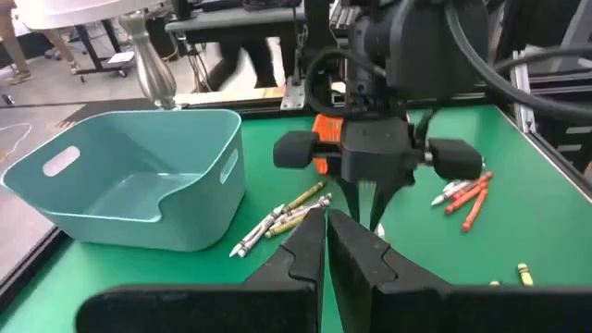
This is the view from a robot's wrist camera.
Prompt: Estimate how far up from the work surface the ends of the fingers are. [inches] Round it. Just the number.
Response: 9

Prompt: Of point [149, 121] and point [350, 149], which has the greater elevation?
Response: point [350, 149]

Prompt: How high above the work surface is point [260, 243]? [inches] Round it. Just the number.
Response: 0

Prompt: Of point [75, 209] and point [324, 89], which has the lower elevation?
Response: point [75, 209]

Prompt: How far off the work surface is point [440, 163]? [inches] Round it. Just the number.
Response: 5

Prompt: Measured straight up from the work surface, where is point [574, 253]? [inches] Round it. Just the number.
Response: 0

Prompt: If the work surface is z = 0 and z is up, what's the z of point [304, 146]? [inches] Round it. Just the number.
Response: 6

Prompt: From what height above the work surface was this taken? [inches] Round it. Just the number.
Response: 12

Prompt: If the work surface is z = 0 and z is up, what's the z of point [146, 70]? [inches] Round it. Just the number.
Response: 6

